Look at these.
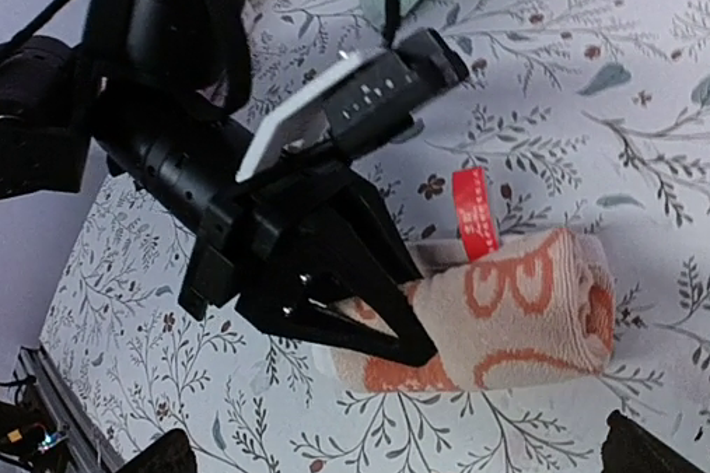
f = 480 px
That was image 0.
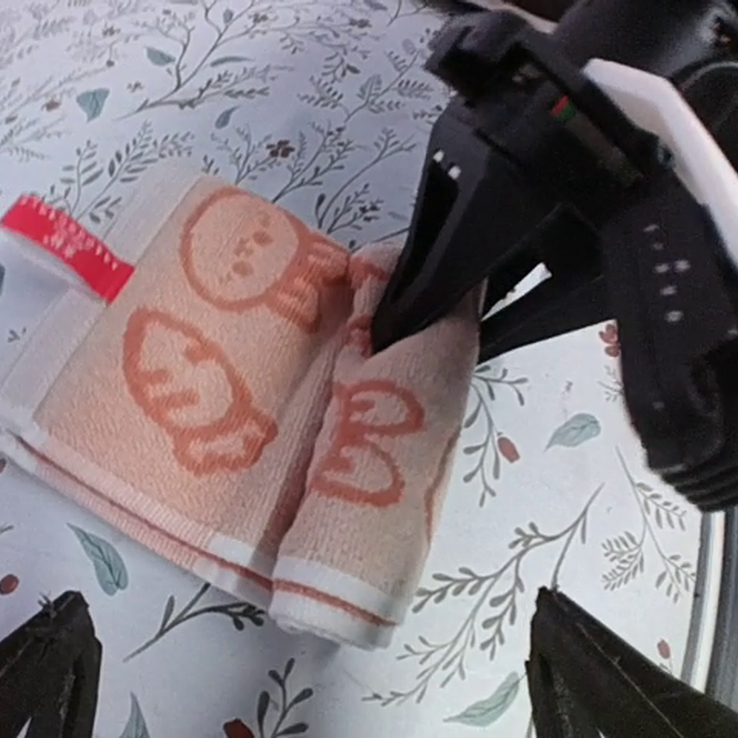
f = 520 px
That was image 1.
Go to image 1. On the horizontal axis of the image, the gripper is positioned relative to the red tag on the right.
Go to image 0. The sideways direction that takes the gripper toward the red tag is right.
